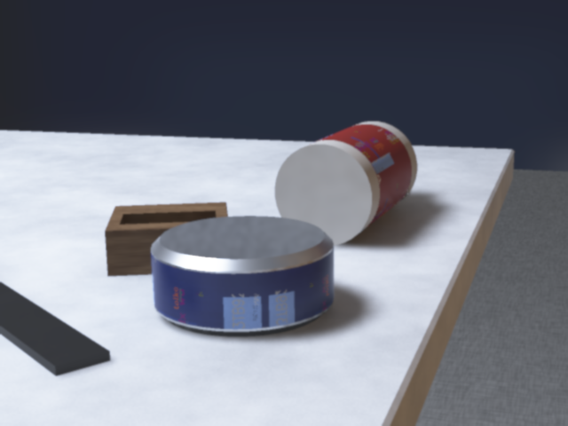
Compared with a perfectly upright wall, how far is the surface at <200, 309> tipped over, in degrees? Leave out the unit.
0
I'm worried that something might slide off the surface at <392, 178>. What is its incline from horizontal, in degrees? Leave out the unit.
83
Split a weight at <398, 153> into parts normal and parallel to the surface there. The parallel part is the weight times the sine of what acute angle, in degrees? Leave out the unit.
60
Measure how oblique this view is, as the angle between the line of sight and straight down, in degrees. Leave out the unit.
76
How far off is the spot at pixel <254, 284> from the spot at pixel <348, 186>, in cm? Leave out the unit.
14.8
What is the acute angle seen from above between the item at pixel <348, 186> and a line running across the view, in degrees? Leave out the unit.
67
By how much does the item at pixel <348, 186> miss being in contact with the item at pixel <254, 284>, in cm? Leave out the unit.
6.9
